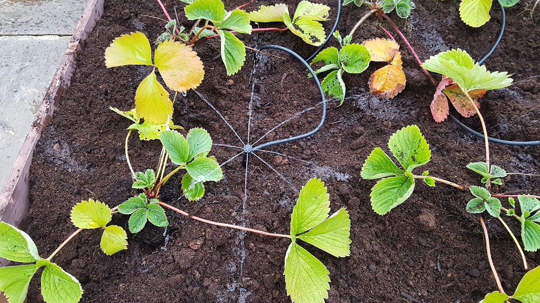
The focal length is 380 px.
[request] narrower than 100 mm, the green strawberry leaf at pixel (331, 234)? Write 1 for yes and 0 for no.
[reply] 1
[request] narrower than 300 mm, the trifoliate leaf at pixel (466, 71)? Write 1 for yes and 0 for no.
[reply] 1
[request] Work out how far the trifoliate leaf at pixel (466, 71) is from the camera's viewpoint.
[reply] Looks like 571 mm.
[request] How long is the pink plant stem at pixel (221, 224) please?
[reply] It's about 197 mm long.
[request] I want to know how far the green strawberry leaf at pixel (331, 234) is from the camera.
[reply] It's about 507 mm away.
